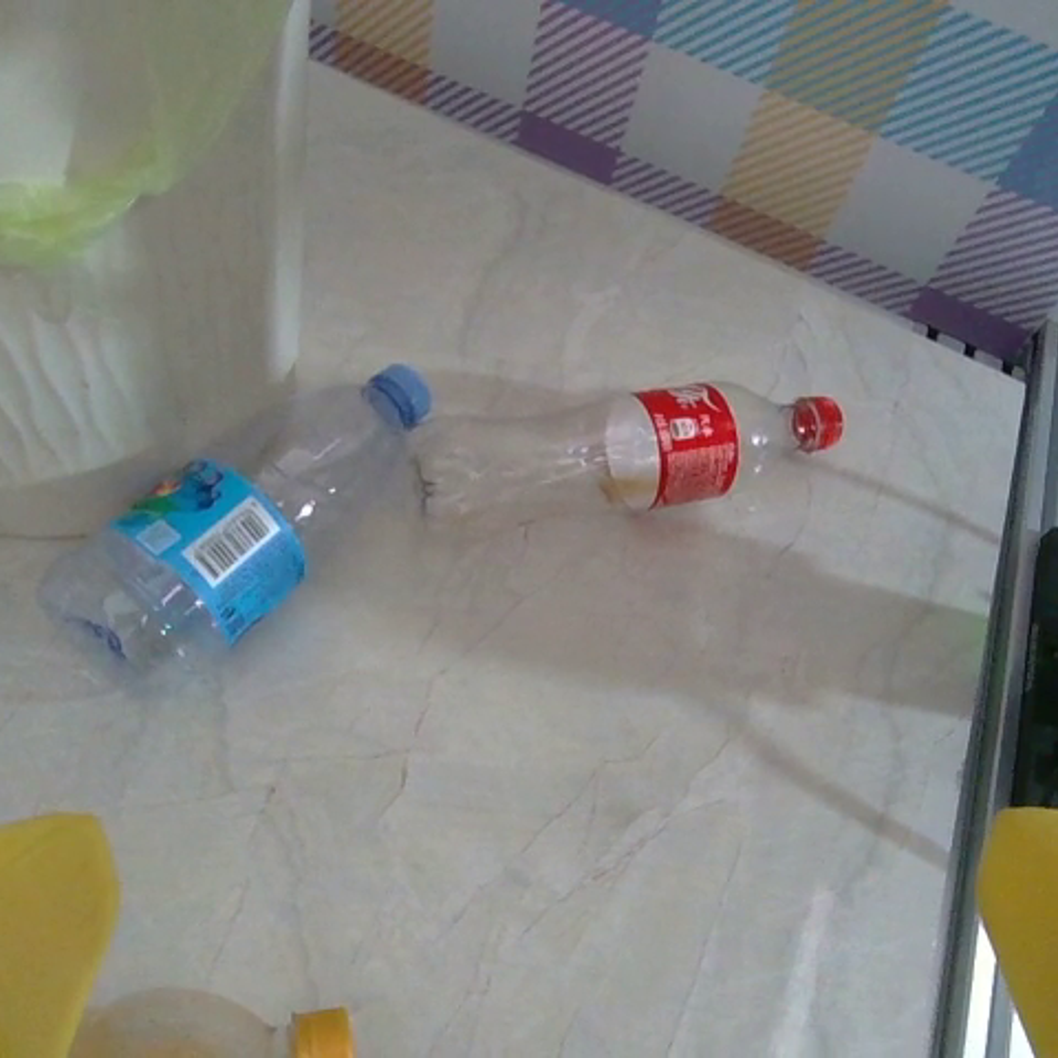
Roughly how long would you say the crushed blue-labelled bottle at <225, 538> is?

197 mm

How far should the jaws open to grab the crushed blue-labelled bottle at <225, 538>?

64 mm

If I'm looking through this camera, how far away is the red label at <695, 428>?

430 mm

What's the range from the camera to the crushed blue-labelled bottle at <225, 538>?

339 mm

